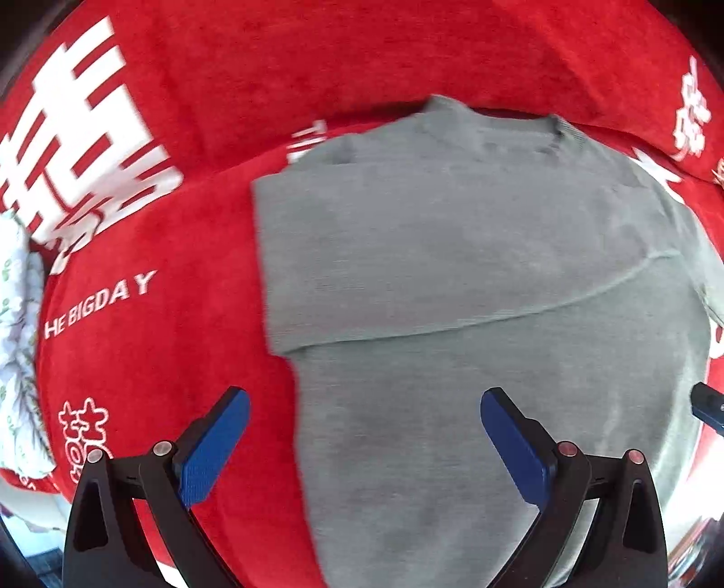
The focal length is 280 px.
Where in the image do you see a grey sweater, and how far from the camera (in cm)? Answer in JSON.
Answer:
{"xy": [475, 281], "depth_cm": 16.3}

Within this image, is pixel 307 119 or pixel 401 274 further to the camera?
pixel 307 119

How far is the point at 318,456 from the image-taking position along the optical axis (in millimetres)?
151

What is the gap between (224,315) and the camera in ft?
0.70

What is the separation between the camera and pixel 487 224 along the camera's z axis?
18.0 centimetres

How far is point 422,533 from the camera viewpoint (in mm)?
134

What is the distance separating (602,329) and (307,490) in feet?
0.76

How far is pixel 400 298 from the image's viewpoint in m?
0.16

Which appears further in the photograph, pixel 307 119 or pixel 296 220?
pixel 307 119

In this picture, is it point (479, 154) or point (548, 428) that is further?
point (479, 154)

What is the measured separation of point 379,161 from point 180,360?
248 millimetres

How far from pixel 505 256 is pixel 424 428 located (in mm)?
124

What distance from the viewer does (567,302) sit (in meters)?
0.16

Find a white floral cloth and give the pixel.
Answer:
[18, 339]

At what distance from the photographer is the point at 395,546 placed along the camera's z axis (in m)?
0.13

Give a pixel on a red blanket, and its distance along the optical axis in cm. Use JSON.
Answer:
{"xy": [150, 362], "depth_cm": 21.0}

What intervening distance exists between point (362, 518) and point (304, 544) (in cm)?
6.8

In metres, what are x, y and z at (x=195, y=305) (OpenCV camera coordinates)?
(-0.158, -0.004, 0.227)

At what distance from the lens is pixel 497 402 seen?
0.305 feet

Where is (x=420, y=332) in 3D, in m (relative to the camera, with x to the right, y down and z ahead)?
(0.033, 0.014, 0.161)
